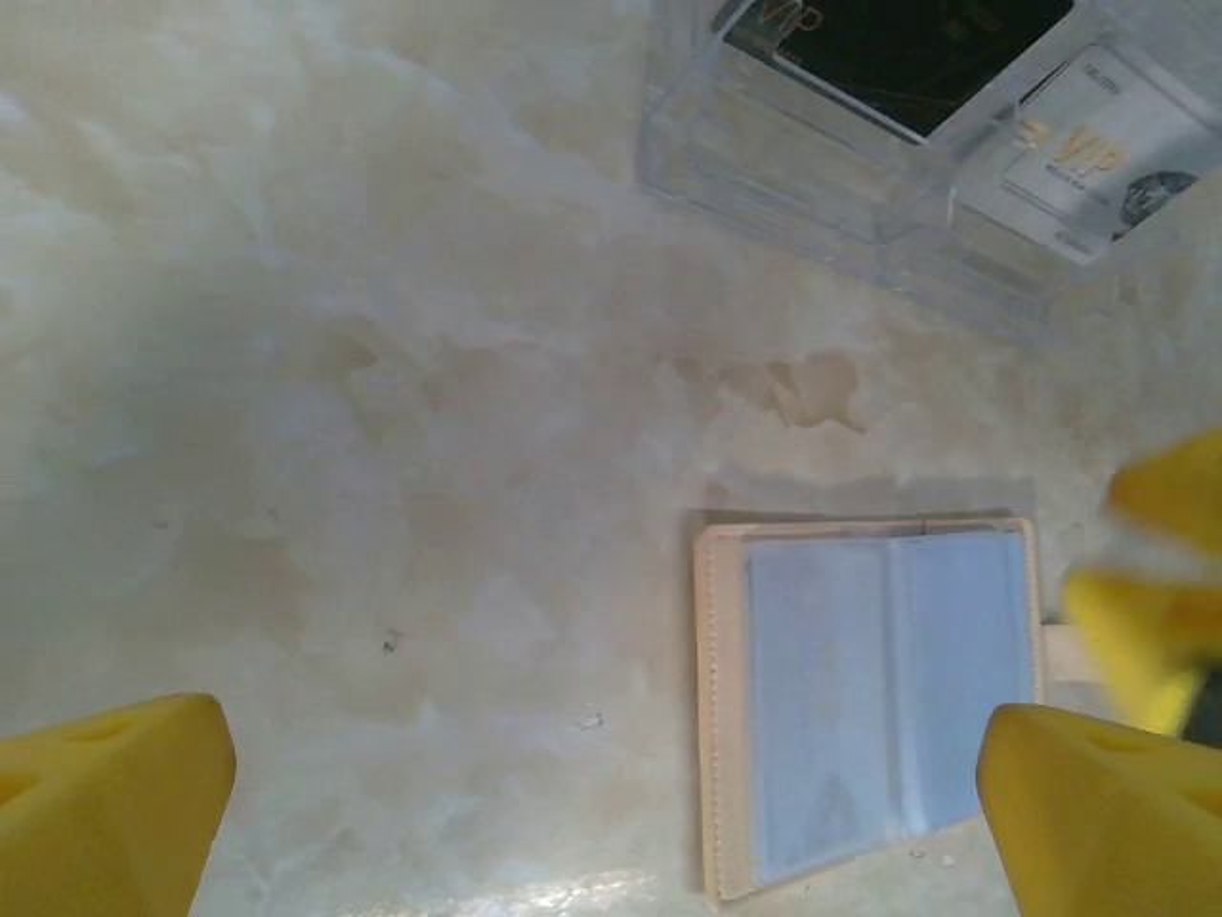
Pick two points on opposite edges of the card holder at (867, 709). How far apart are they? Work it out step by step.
Real size: about 10.5 cm
Edges: (865, 519), (873, 849)
Size in the image = sqrt((873 - 865)^2 + (849 - 519)^2) = 330 px
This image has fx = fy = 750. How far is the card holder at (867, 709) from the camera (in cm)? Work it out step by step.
Distance from the camera = focal length * real size / size in the image = 750 * 10.5 / 330 = 23.9 cm
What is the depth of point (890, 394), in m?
0.264
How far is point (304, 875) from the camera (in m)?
0.158
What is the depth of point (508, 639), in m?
0.186
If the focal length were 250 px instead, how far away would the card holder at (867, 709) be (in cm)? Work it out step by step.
Distance from the camera = focal length * real size / size in the image = 250 * 10.5 / 330 = 8.0 cm
